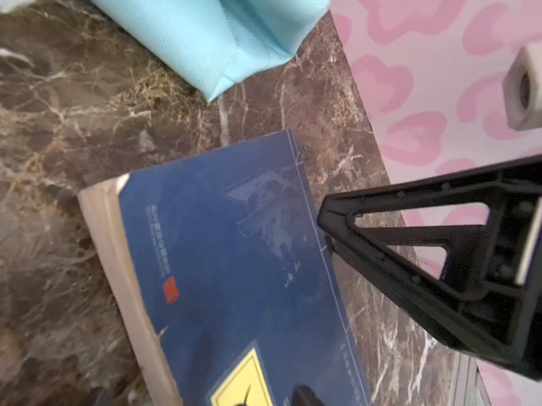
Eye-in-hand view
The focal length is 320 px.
Would you say point (368, 243) or point (515, 359) is farther from the camera?
[A] point (368, 243)
[B] point (515, 359)
=> [A] point (368, 243)
Estimate depth: point (133, 290).
[A] 14.4 centimetres
[B] 8.8 centimetres
=> [B] 8.8 centimetres
Is distance camera to point (10, 138) smaller than 6 centimetres?
[A] No
[B] Yes
=> [A] No
What's the depth to point (435, 12)?
[A] 32.3 centimetres
[B] 19.5 centimetres
=> [A] 32.3 centimetres
Tell me how far it is between point (89, 201) and point (368, 243).
[A] 7.8 centimetres
[B] 11.7 centimetres
[C] 17.4 centimetres
[D] 26.0 centimetres
=> [B] 11.7 centimetres
Report the depth value at point (89, 201).
[A] 9.3 centimetres
[B] 5.0 centimetres
[C] 2.7 centimetres
[D] 1.4 centimetres
=> [A] 9.3 centimetres
